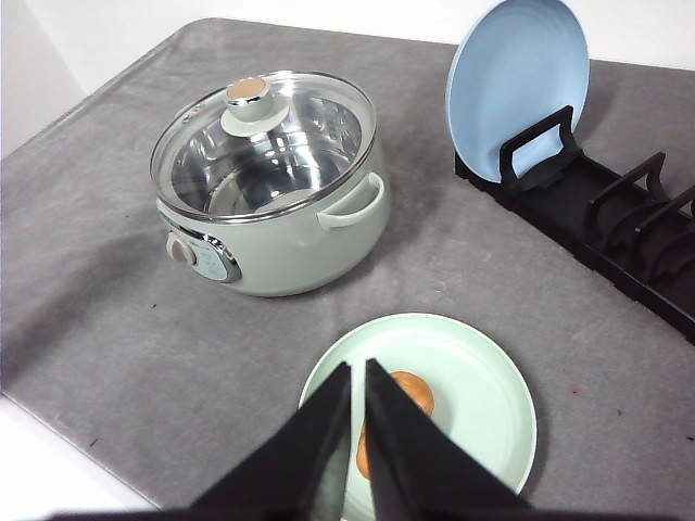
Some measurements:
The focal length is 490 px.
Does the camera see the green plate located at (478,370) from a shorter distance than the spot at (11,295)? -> yes
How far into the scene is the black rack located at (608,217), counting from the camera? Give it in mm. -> 525 millimeters
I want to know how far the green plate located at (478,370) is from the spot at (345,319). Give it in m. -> 0.144 meters
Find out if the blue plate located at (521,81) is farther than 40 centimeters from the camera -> yes
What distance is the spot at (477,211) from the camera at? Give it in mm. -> 585 millimeters
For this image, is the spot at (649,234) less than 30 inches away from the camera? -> yes
